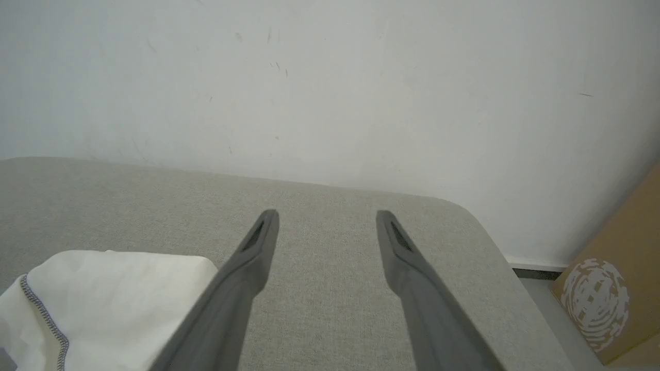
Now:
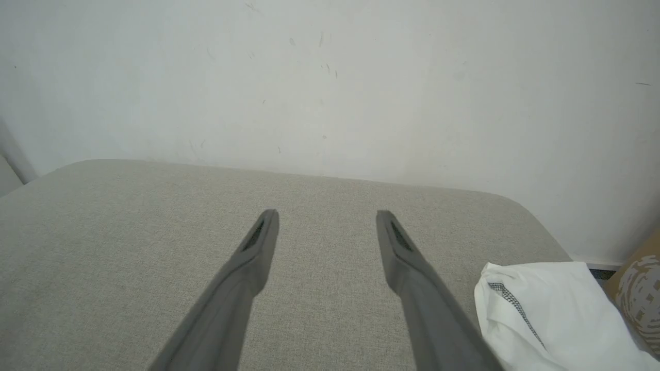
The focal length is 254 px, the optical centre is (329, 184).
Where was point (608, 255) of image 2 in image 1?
[553, 258]
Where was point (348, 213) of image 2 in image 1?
[288, 221]
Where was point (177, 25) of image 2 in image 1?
[113, 13]
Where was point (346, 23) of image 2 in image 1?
[295, 21]
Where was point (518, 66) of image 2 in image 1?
[467, 73]
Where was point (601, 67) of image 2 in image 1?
[546, 77]
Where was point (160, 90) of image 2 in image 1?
[97, 83]
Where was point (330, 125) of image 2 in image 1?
[282, 126]
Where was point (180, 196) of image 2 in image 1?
[104, 202]
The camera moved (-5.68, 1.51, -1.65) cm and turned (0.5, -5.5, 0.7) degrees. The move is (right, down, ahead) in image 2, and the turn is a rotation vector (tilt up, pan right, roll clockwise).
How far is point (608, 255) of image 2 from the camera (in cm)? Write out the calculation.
Match in image 1: (553, 258)
Lens distortion: too large to triangulate
Depth ≈ 70.6 cm
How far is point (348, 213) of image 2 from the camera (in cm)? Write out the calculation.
Match in image 1: (288, 221)
Lens distortion: small
Corrected for the turn = (288, 221) rotated by (-0.5, 5.5, -0.7) degrees = (313, 223)
Disparity in x = 313 - 348 = -35 px
Pixels from centre = 313 - 329 = -16 px
Depth = (focal length × move right - pixels from centre × move ahead) / disparity = (254 × (-5.68) - (-16) × (-1.65)) / (-35) = (-1442.72 - 26.4) / (-35) = -1469.12 / (-35) = 42.0 cm
